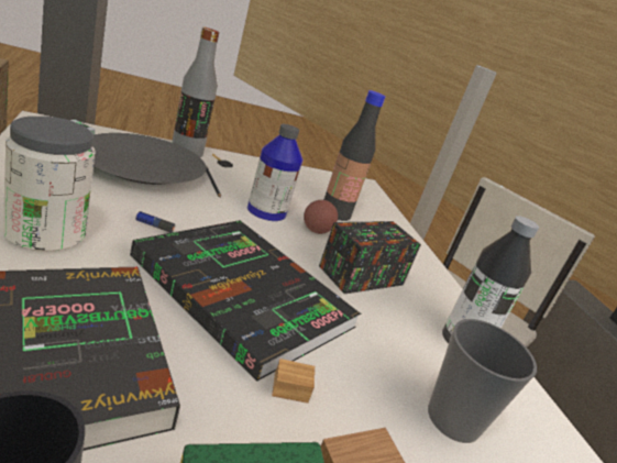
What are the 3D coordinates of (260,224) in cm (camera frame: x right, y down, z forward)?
(-7.5, -1.0, 76.1)

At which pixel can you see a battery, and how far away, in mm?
(155,221), 663 mm

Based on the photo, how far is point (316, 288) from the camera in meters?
0.60

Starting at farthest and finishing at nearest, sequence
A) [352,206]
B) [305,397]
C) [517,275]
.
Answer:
1. [352,206]
2. [517,275]
3. [305,397]

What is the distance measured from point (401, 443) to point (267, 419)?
13.1cm

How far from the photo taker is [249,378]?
476 mm

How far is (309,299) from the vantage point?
1.904ft

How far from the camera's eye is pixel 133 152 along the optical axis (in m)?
0.86

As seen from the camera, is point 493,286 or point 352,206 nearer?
point 493,286

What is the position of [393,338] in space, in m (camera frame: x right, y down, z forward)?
(0.108, 0.135, 0.594)

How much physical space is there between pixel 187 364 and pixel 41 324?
0.419 feet

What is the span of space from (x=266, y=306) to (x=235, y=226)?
0.18 metres

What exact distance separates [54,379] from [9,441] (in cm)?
8.4

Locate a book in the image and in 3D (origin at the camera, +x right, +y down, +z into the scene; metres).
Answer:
[77,348], at (-0.190, 0.097, 0.420)

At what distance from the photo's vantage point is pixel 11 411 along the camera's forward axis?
29.5 cm

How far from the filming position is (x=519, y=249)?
54.5 centimetres

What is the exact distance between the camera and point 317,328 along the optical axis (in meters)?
0.54

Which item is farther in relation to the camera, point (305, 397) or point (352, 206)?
point (352, 206)

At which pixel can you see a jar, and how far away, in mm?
[47,183], 521 mm

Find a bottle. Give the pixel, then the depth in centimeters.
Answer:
(496,278), 55.3 centimeters

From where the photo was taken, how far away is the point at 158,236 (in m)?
0.61
